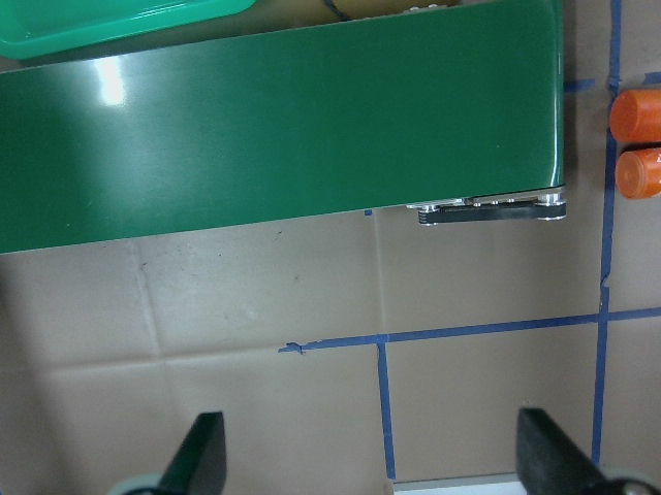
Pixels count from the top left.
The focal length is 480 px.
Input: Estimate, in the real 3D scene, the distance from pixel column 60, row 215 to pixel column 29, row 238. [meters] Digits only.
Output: 0.037
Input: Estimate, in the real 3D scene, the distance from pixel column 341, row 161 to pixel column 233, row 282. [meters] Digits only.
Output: 0.189
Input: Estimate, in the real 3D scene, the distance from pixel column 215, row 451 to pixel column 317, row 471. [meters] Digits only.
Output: 0.485
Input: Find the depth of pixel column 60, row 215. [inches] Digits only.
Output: 16.2
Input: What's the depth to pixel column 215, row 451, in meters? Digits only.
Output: 0.134
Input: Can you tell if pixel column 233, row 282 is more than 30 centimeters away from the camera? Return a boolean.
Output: True
